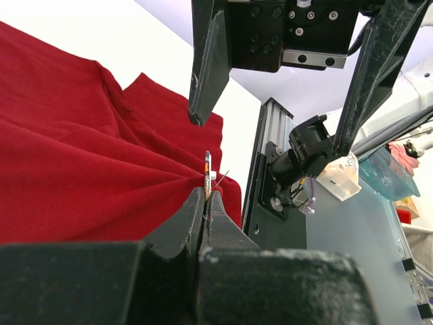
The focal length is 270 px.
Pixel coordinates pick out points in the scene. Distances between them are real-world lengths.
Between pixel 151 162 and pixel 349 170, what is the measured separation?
1.674 feet

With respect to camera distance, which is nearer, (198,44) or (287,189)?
(198,44)

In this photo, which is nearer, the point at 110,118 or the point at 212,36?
the point at 212,36

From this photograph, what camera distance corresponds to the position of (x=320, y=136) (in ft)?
1.483

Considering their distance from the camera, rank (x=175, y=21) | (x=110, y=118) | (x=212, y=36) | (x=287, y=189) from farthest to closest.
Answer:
(x=175, y=21) > (x=287, y=189) > (x=110, y=118) > (x=212, y=36)

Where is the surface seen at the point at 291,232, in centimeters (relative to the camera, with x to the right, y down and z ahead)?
(14.3, 12.5, 49.4)

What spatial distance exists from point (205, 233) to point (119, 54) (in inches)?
19.25

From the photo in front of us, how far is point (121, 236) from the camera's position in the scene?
0.307 m

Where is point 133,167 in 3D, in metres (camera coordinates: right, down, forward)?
(-0.106, 0.004, 0.347)

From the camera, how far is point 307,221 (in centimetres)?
54.6

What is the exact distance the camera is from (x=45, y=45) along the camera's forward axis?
391 mm

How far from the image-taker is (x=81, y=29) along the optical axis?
1.522ft

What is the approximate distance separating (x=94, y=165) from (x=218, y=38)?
8.76 inches

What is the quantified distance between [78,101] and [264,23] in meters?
0.293

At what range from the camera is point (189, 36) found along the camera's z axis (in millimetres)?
719

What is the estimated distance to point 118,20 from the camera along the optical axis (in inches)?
21.53

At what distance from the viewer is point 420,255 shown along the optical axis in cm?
99.6
